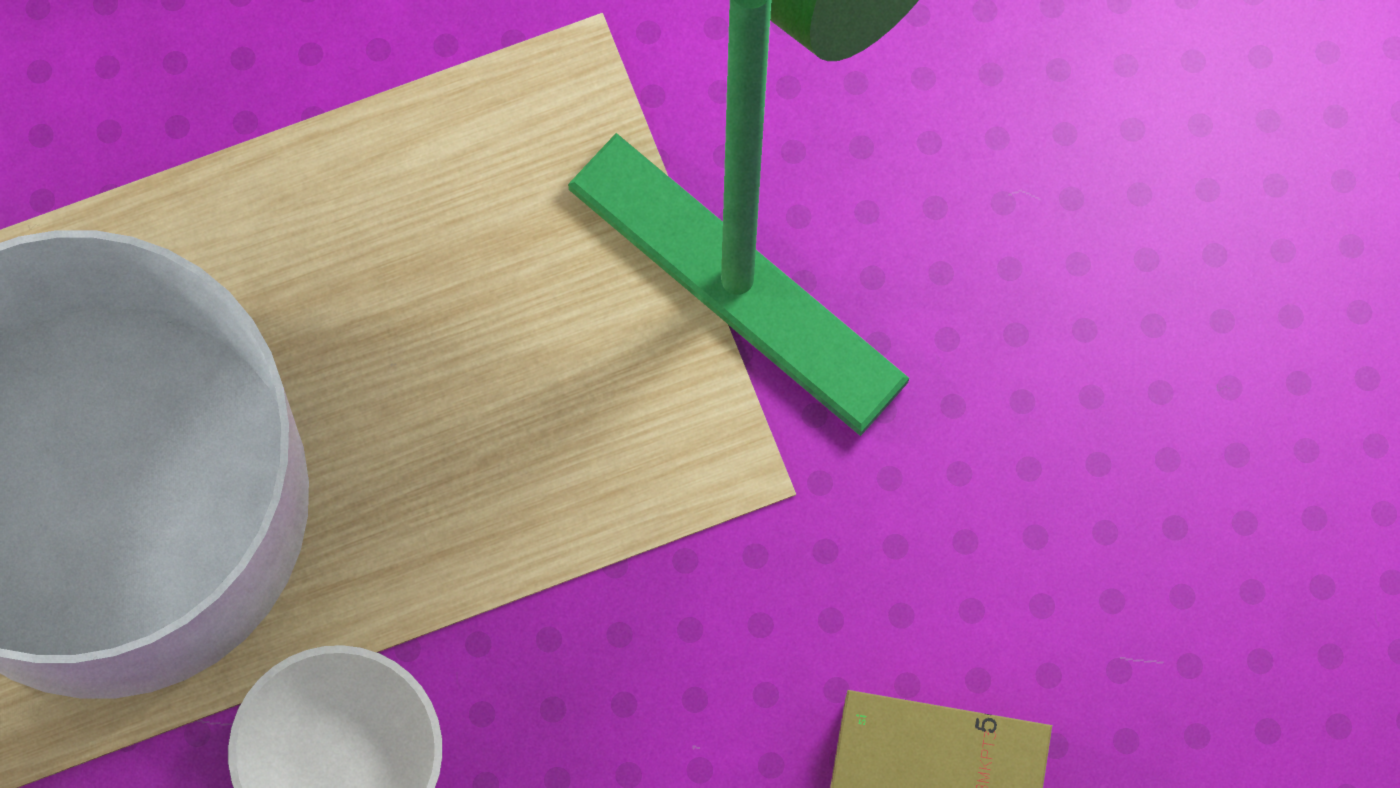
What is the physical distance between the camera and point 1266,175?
1.447 m

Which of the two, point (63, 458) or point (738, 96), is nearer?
point (738, 96)

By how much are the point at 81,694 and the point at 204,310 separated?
0.527 ft

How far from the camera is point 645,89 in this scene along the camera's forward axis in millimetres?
1456

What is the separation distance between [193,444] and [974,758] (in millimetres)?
341

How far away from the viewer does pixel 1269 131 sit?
1.452 metres

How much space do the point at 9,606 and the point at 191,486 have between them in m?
0.087

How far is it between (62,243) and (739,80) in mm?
317

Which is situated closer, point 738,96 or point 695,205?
point 738,96

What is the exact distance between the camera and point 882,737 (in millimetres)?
1358

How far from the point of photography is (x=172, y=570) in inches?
54.99

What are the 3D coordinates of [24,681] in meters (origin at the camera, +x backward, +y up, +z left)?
(-1.371, -0.114, 0.268)

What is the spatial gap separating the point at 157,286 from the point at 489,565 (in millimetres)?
174

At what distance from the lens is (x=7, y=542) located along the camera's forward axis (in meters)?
1.400

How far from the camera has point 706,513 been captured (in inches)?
55.41

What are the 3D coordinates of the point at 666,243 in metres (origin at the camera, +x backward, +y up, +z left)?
(-1.424, 0.062, 0.014)

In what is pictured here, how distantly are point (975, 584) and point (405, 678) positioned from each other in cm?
23.4

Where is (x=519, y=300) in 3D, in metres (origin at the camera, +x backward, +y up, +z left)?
(-1.430, 0.039, 0.075)

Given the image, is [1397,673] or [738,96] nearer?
[738,96]

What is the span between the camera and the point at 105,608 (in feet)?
4.570

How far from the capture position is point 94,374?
4.650 ft
